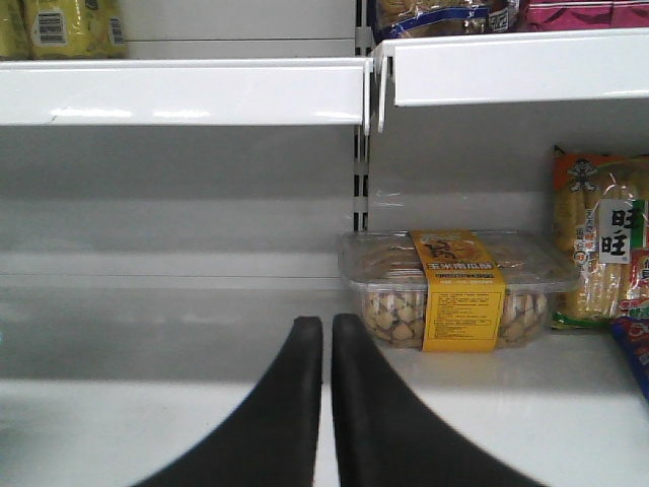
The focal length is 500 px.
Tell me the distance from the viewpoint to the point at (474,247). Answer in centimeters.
55.4 cm
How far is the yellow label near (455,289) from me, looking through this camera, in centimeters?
48.2 cm
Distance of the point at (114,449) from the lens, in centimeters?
41.2 cm
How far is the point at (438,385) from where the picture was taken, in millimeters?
476 mm
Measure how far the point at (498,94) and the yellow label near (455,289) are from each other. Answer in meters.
0.282 m
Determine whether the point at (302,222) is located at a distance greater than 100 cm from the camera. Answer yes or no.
no
